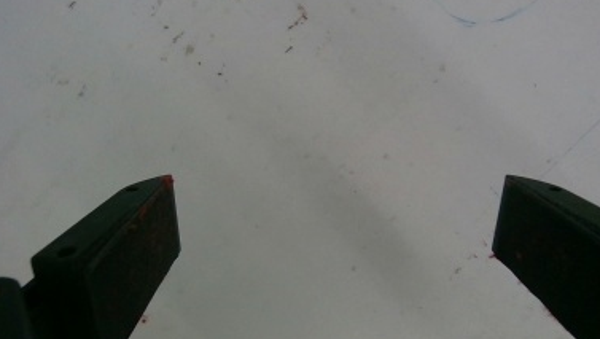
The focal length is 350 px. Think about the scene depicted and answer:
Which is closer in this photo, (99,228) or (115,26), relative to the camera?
(99,228)

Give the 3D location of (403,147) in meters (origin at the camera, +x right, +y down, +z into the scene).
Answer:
(0.077, -0.016, 0.256)

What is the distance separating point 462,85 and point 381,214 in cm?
11.1

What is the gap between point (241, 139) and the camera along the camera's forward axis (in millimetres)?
270

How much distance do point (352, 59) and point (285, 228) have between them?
138 millimetres

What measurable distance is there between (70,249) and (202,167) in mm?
217

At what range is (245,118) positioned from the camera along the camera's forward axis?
26.9 centimetres

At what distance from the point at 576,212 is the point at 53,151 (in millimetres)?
341

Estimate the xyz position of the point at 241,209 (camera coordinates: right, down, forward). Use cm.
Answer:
(-4.6, 3.1, 27.2)

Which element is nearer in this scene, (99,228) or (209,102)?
(99,228)

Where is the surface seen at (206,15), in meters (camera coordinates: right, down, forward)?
(-0.073, -0.120, 0.269)

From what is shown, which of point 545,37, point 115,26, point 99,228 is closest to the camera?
point 99,228

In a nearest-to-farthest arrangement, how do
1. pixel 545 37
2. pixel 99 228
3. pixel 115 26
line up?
1. pixel 99 228
2. pixel 545 37
3. pixel 115 26

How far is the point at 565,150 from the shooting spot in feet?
0.80

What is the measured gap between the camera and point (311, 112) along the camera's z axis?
0.26 metres

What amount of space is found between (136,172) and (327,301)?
0.18 meters

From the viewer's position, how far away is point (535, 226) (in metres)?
0.08

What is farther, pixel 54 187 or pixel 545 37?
pixel 54 187

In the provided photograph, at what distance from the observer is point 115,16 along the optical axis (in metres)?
0.28

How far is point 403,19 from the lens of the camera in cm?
25.2

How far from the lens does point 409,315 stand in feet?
0.86

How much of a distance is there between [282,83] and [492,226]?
0.19 metres

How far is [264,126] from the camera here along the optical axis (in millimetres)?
267
